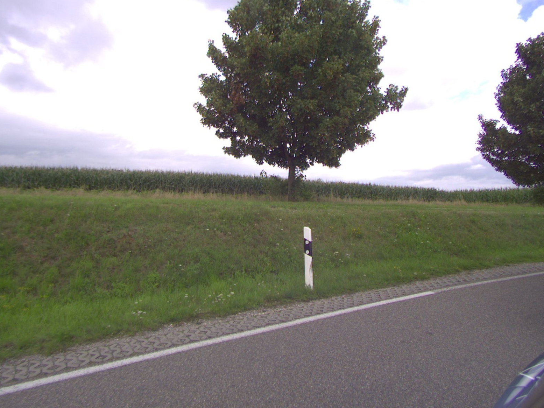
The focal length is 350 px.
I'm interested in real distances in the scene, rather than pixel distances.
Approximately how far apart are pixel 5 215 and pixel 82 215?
1.30 metres

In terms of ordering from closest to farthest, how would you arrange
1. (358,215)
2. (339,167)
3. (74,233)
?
(74,233) → (358,215) → (339,167)

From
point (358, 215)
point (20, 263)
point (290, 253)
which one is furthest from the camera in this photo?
point (358, 215)

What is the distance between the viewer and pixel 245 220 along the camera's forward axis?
28.4 feet

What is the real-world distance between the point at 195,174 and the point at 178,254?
21969 millimetres

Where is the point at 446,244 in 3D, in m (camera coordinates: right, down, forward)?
(5.01, 1.11, 10.36)

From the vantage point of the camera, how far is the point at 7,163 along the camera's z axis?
2339cm

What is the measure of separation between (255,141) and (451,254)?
11.0 meters

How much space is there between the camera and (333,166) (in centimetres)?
2058

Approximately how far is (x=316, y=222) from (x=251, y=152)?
828 centimetres

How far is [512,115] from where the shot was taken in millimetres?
23220

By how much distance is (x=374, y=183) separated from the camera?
33.7 m

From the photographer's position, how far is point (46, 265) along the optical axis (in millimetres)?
5541

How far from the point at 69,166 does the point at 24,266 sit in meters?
22.7

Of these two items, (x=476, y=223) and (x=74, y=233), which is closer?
(x=74, y=233)

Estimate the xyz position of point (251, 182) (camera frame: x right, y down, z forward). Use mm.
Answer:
(-1701, -1643, 27903)

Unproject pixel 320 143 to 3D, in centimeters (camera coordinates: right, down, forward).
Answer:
(212, -256, 1553)

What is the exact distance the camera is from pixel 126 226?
7.06 metres

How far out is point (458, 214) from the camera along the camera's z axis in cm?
1249

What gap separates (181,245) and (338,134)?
1186 centimetres

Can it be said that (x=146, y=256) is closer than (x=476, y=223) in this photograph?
Yes

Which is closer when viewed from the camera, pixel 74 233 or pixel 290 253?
pixel 74 233

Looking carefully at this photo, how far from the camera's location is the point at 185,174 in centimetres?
2614
